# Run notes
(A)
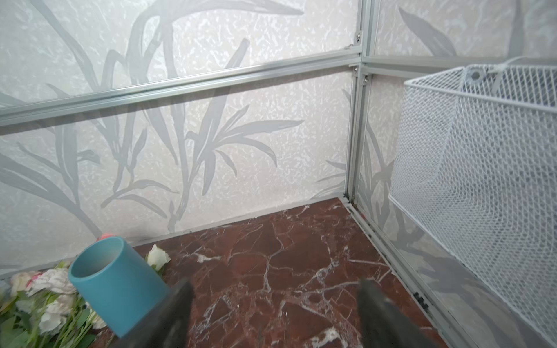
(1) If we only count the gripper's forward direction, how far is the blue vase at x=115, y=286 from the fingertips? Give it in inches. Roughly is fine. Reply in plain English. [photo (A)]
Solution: In the gripper's forward direction, the gap from the tips to the blue vase at x=115, y=286 measures 5 inches.
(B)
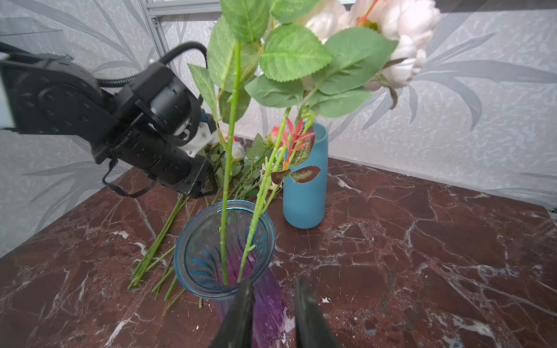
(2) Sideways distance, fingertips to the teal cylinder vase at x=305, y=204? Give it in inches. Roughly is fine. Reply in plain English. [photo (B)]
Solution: Taken left-right from the claw, the teal cylinder vase at x=305, y=204 is located 3 inches to the right.
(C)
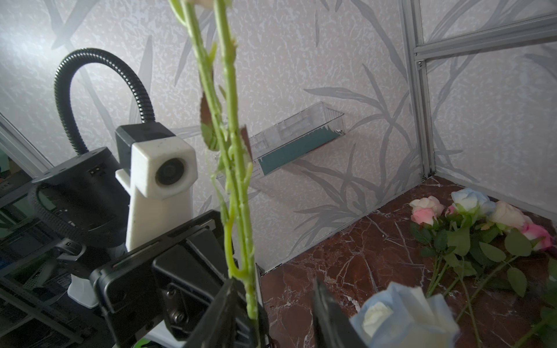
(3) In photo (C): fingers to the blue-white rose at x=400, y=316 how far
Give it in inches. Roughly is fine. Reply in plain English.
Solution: Distance from the claw tips to the blue-white rose at x=400, y=316 is estimated at 3 inches.
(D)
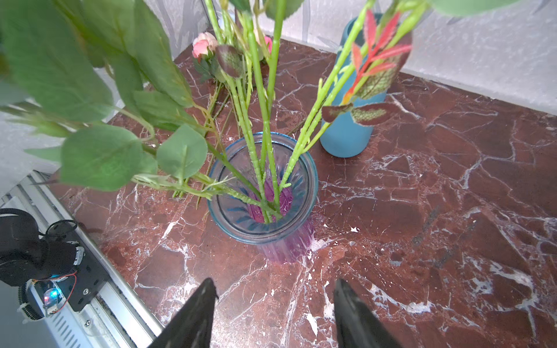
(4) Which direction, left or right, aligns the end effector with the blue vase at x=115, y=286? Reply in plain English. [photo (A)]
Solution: To center on the blue vase at x=115, y=286, the arm must translate left.
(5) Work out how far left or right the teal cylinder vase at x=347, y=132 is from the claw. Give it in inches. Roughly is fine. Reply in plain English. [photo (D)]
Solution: Centering the tool tip on the teal cylinder vase at x=347, y=132 calls for a sideways translation of 5 inches to the right.
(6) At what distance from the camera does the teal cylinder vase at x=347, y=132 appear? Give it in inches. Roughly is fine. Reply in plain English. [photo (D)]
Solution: The picture puts the teal cylinder vase at x=347, y=132 at a depth of 14 inches.
